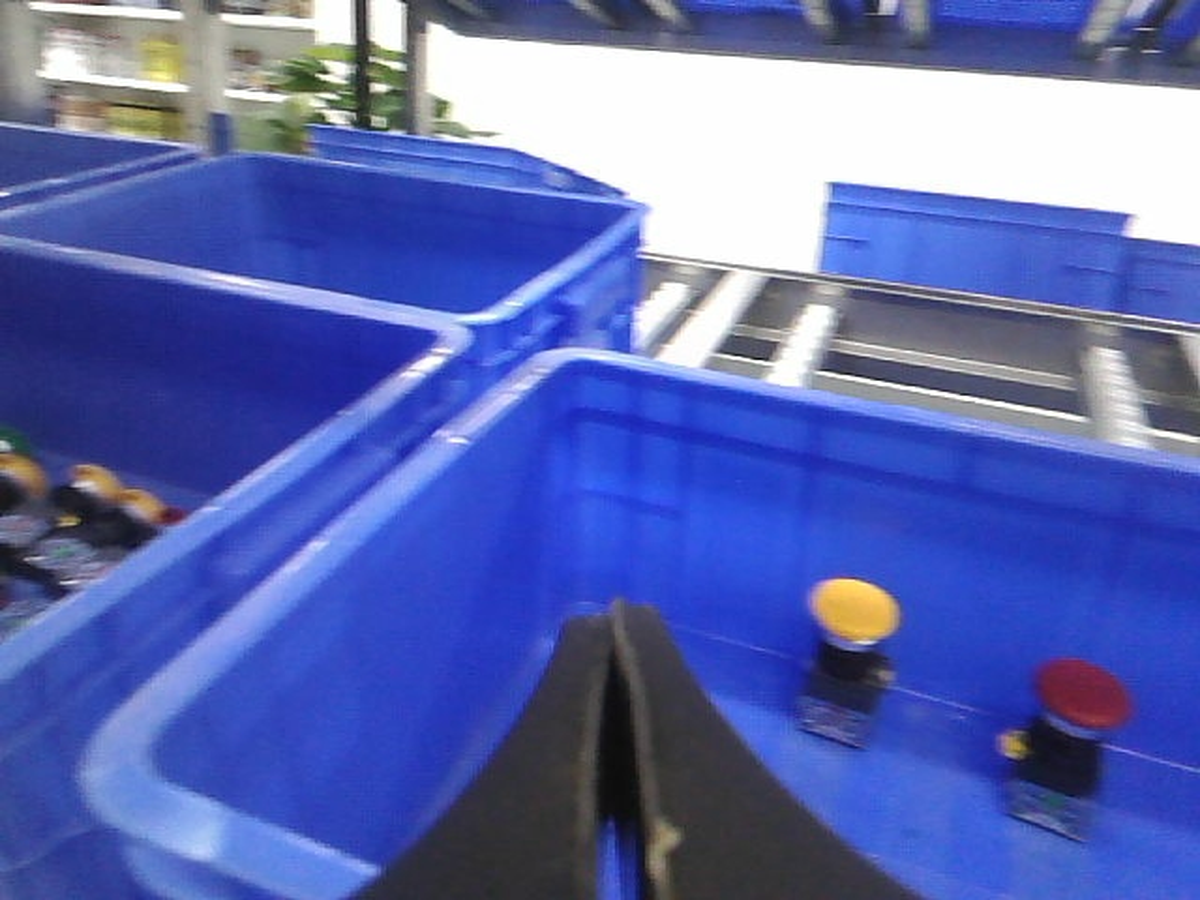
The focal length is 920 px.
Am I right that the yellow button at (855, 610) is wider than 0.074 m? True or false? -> false
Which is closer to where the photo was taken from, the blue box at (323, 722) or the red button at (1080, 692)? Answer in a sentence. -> Of the red button at (1080, 692) and the blue box at (323, 722), the one nearer the lens is the blue box.
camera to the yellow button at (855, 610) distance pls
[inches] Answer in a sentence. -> The yellow button at (855, 610) is at a depth of 16.2 in.
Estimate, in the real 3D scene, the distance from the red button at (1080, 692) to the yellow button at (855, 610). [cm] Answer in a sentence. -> A straight line from the red button at (1080, 692) to the yellow button at (855, 610) would be 9.2 cm long.
